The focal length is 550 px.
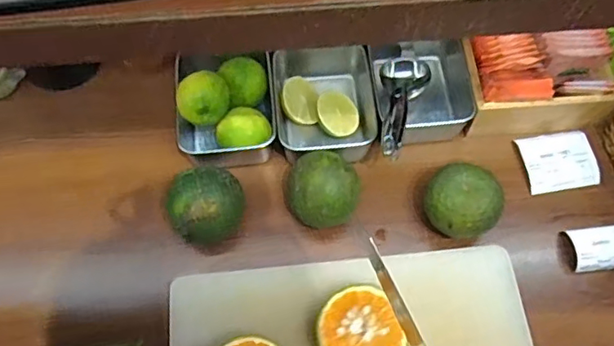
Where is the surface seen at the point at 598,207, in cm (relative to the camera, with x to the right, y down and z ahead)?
(31.8, 3.8, 60.0)

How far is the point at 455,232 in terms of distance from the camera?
54.5 centimetres

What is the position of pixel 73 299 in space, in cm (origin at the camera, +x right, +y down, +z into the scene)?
(-23.8, 12.9, 56.2)

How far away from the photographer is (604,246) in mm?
555

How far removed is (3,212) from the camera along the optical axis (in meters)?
0.614

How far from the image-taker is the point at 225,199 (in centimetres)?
54.7

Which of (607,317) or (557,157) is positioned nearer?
(607,317)

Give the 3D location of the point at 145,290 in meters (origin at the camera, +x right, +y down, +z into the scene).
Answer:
(-0.165, 0.120, 0.561)

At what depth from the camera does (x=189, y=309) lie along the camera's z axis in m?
0.547

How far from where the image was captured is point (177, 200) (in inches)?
21.35

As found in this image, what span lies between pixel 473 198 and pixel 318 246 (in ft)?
0.552

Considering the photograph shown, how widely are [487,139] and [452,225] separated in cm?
14.4

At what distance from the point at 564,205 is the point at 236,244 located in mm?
359

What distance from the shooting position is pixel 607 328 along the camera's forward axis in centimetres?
54.2

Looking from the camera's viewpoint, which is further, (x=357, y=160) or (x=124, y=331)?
(x=357, y=160)

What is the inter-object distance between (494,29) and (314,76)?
1.144 feet

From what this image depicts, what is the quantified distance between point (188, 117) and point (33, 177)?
0.211 metres

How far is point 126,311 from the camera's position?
55.1 cm

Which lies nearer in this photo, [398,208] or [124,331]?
[124,331]

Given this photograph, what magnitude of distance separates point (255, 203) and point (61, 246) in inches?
8.38

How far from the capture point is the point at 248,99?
2.025 ft
